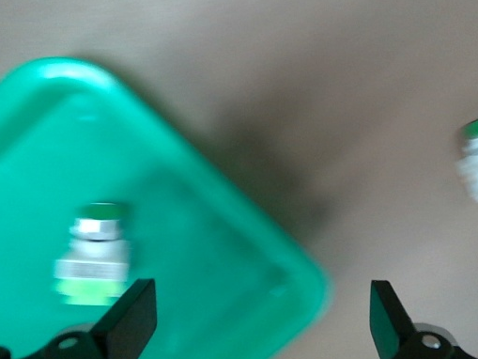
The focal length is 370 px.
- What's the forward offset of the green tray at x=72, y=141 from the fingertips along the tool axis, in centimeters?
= 8.2
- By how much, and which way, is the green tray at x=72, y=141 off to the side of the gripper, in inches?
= left by 5.2
